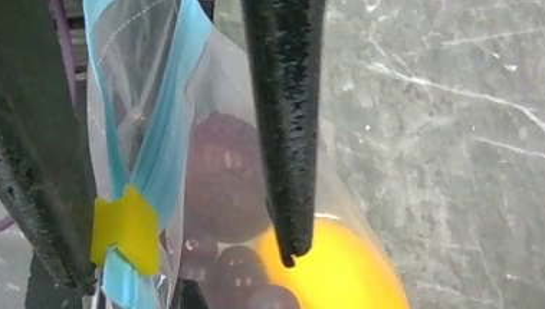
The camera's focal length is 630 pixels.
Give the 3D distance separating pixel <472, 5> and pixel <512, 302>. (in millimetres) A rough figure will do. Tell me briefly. Straight line: 210 mm.
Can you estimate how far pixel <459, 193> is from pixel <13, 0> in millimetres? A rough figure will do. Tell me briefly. Best guess: 374 mm.
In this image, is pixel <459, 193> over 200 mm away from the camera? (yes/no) Yes
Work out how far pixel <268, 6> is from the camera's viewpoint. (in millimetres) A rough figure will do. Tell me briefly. It's 76 mm away.
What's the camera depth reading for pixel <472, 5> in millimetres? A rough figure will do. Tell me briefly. 471 mm or so.
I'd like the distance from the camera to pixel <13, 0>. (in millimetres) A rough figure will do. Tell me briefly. Around 87 mm.
